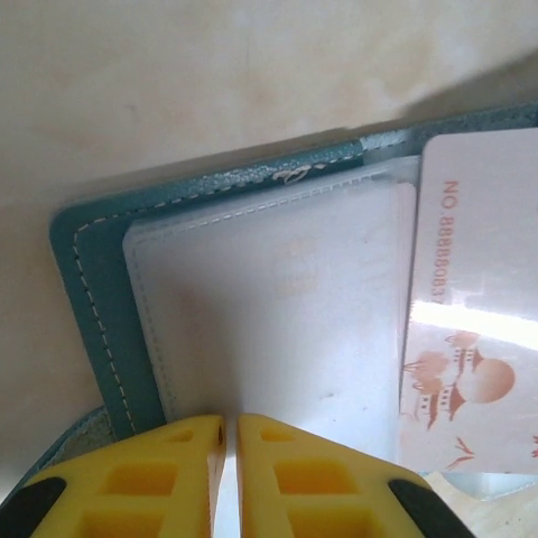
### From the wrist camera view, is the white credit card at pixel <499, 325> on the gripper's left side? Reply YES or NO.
NO.

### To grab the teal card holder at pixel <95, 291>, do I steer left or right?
Confirmed: left.

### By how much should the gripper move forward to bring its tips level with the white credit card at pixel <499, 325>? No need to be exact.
0.01 metres from the fingertips.

